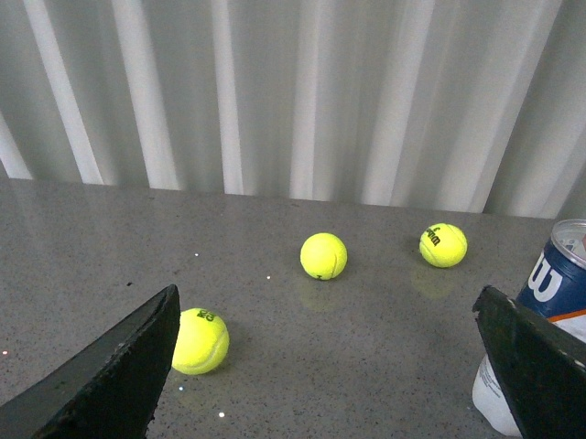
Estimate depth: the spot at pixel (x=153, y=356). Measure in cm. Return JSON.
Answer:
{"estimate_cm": 8.4}
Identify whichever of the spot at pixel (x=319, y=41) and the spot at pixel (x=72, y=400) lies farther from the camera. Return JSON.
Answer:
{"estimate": "spot at pixel (x=319, y=41)"}
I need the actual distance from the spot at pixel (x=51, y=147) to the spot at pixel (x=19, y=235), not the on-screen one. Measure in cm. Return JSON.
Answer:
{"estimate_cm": 25.5}
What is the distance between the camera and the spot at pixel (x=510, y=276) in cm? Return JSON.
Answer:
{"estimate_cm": 56.6}
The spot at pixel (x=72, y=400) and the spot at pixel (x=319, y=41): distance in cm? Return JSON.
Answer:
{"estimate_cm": 62.4}
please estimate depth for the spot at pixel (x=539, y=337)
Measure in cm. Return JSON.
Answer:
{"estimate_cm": 7.7}
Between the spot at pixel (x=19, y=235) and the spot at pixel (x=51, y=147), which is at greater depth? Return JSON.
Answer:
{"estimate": "spot at pixel (x=51, y=147)"}
